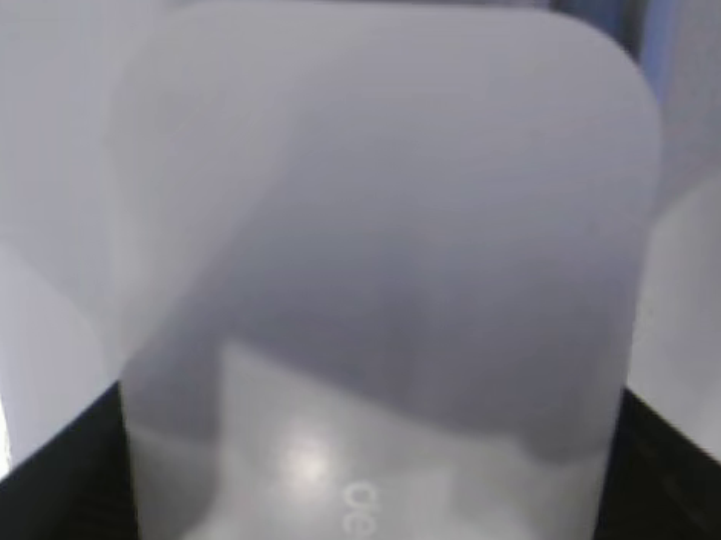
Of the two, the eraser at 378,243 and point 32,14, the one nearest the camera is the eraser at 378,243.
